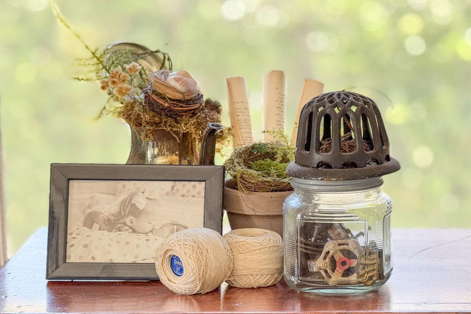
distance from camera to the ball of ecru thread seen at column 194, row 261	79 cm.
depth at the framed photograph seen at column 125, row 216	87 cm.
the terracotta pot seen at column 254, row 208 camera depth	90 cm.
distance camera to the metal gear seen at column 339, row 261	79 cm.
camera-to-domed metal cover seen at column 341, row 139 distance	82 cm.
